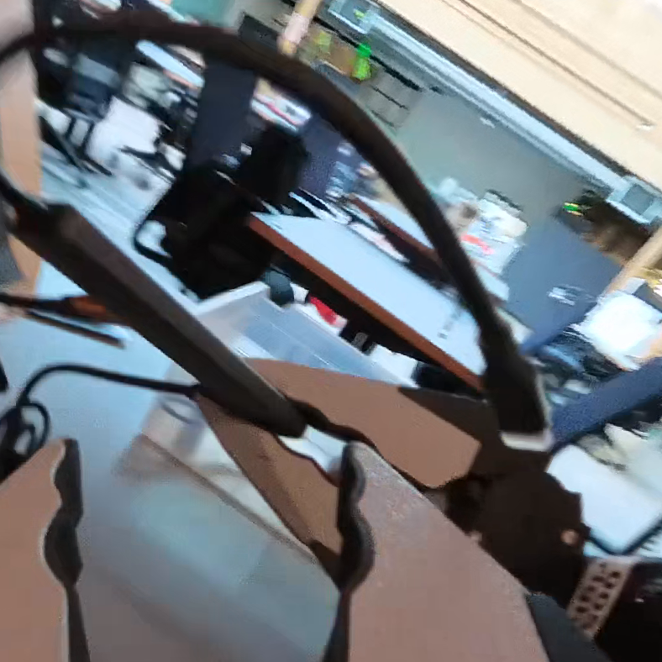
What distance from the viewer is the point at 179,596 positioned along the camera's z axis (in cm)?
36.1

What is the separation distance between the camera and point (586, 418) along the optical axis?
228.8 cm

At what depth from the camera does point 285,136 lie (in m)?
2.205

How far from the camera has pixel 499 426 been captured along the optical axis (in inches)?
10.31
